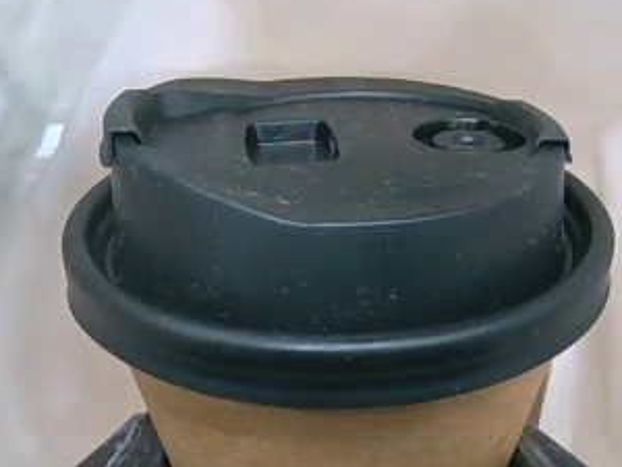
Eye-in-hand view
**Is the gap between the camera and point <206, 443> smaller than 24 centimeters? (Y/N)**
Y.

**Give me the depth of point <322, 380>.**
Roughly 9.7 centimeters.

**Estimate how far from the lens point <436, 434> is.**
Roughly 10.8 centimeters.

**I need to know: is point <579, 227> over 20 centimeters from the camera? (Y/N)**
N.

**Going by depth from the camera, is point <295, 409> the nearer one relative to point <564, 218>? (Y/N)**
Y.

